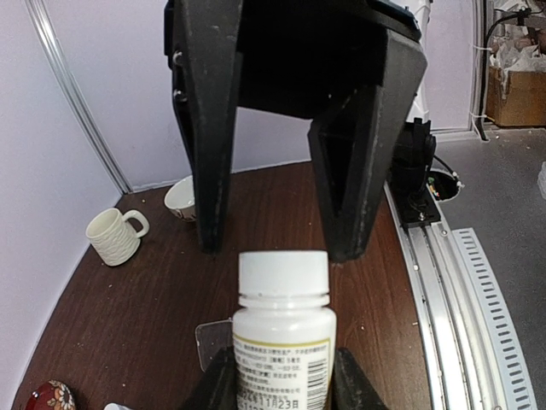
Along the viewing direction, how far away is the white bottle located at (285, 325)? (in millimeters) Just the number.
73
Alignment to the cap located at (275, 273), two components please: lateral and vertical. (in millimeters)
left: 2 and up: 39
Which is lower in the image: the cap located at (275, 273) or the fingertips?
the fingertips
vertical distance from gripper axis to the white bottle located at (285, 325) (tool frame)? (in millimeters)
up: 29
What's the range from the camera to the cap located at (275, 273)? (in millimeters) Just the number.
78
